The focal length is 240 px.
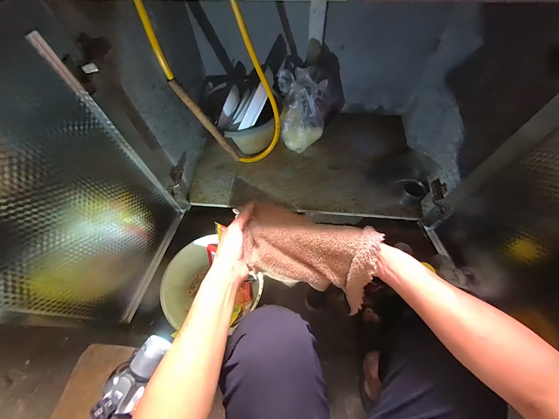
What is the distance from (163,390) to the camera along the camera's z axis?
0.833 ft

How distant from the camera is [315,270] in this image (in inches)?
15.86

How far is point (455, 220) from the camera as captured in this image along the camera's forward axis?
2.311ft

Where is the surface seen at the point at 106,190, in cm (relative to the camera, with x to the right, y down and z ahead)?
(-56.2, -6.3, 76.9)

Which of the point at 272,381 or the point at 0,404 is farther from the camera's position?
the point at 0,404

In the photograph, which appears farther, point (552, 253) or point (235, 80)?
point (235, 80)

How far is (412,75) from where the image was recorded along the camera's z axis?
0.806 metres

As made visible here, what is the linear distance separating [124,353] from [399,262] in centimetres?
55.2

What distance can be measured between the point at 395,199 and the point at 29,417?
4.117ft

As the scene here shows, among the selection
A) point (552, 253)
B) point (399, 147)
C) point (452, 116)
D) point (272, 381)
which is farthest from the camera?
point (399, 147)

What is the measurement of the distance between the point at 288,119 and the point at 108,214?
0.678 meters

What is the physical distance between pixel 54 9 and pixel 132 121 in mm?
207

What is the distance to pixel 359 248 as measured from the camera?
1.217ft

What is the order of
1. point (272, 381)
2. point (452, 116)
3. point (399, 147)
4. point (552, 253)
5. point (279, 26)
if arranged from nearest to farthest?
point (272, 381), point (552, 253), point (452, 116), point (279, 26), point (399, 147)

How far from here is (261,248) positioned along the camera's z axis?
0.392 meters

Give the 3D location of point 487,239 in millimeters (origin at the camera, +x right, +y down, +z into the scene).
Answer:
(567, 81, 644)

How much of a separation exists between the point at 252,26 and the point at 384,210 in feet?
2.397

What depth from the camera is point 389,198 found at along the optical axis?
2.582ft

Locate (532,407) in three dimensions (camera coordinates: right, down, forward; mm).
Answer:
(268, 210, 251)

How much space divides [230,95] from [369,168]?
21.05 inches

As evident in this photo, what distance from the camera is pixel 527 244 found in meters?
0.575

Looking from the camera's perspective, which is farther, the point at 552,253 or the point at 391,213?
the point at 391,213

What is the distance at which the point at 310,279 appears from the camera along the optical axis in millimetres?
407
